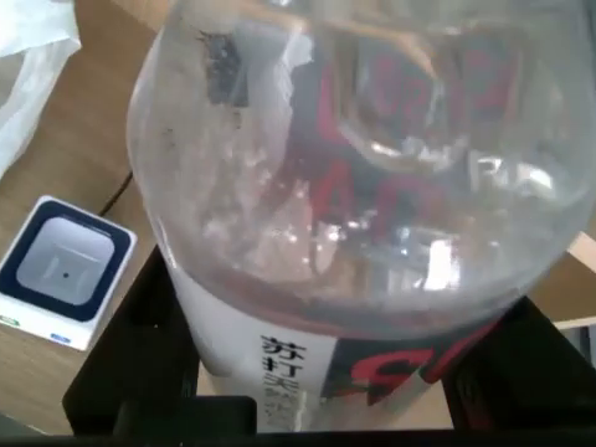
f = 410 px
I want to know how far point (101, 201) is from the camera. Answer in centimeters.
roughly 42 cm

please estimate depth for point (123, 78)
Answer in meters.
roughly 0.48 m

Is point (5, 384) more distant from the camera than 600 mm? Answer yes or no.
no

